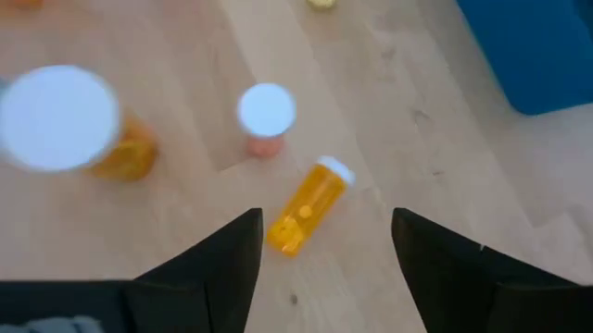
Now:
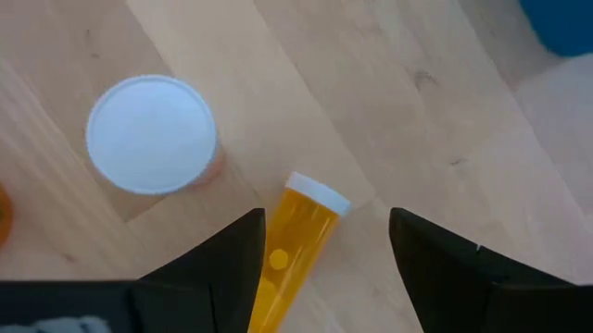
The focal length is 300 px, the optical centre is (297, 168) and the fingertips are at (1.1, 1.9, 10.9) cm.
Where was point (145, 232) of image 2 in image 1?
[228, 181]
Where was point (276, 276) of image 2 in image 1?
[302, 221]
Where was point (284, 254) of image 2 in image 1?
[311, 207]
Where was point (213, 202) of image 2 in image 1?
[272, 169]
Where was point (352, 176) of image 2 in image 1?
[361, 169]
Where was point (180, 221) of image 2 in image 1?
[250, 178]
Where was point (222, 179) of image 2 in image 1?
[279, 157]
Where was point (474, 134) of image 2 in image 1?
[453, 157]
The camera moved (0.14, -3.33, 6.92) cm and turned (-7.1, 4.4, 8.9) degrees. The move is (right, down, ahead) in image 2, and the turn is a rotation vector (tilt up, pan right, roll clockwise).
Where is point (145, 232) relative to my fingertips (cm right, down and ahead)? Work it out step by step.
In image 1: (228, 181)
Lens distortion: small
With the camera's turn undone = (228, 181) rotated by (7.1, -4.4, -8.9) degrees = (203, 156)
Shift in y = 156 - 232 = -76 px
Pixels from centre = 156 - 168 = -12 px
Depth = (focal length · move down - pixels from centre · move ahead) / shift = (300 · (-3.33) - (-12) · 6.92) / (-76) = (-999 - (-83.04)) / (-76) = -915.96 / (-76) = 12.1 cm
Right of the camera = (x - centre x) · depth / focal length = (145 - 297) · 12.1 / 300 = -6.1 cm
Down from the camera = (y - centre y) · depth / focal length = (232 - 168) · 12.1 / 300 = 2.6 cm
Offset = (right, down, depth) - fingertips = (-6.1, 2.6, 12.1) - (1.1, 1.9, 10.9) = (-7.2, 0.7, 1.2) cm
If I closed now, would that point be between the fingertips? no
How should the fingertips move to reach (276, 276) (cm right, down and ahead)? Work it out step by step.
In image 1: (302, 221)
Lens distortion: small
With the camera's turn undone = (302, 221) rotated by (7.1, -4.4, -8.9) degrees = (284, 184)
Shift in y = 184 - 276 = -92 px
Pixels from centre = 184 - 168 = 16 px
Depth = (focal length · move down - pixels from centre · move ahead) / shift = (300 · (-3.33) - 16 · 6.92) / (-92) = (-999 - 110.72) / (-92) = -1109.72 / (-92) = 12.1 cm
Right of the camera = (x - centre x) · depth / focal length = (276 - 297) · 12.1 / 300 = -0.8 cm
Down from the camera = (y - centre y) · depth / focal length = (276 - 168) · 12.1 / 300 = 4.4 cm
Offset = (right, down, depth) - fingertips = (-0.8, 4.4, 12.1) - (1.1, 1.9, 10.9) = (-1.9, 2.5, 1.2) cm
If I closed now, would that point be between the fingertips? no
